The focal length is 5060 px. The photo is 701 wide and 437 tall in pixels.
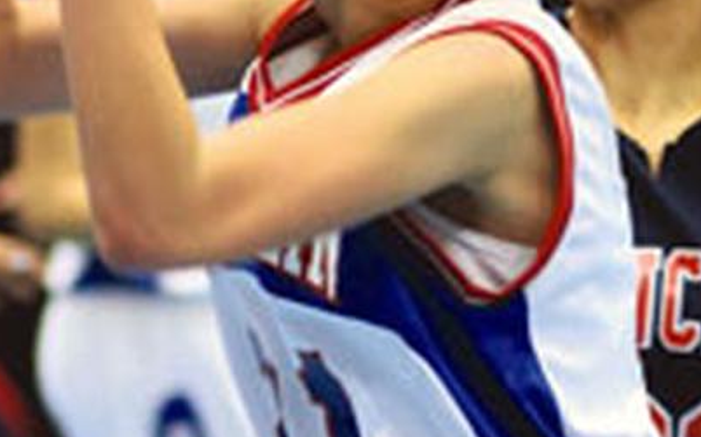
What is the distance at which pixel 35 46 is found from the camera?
4.48 meters

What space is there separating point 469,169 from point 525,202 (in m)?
0.12

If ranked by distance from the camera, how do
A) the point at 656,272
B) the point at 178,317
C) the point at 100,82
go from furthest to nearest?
the point at 178,317 > the point at 656,272 > the point at 100,82

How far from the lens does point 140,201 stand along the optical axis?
11.7 feet

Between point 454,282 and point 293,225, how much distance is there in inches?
11.6

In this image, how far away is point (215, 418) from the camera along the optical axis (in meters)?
7.81

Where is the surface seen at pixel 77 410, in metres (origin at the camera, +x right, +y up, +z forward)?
(-0.43, -0.30, 7.88)

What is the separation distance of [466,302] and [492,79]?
0.21 metres

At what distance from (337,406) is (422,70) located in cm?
39

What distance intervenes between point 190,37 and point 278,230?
88cm

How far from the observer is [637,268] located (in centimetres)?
455

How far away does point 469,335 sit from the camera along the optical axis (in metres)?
3.90

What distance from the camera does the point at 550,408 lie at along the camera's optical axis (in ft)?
12.9

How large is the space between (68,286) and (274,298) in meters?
4.08

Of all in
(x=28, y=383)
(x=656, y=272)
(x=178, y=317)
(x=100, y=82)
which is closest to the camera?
(x=100, y=82)

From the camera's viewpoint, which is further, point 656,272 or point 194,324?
point 194,324

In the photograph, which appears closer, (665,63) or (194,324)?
(665,63)

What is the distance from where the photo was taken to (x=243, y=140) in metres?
3.63

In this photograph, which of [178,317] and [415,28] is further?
[178,317]

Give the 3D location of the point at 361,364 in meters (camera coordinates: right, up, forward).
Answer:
(0.01, -0.11, 3.95)

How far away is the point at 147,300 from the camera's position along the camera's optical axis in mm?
7881

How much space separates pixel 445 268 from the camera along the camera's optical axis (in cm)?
388

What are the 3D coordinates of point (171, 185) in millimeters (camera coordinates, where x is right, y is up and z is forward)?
(-125, 23, 3549)
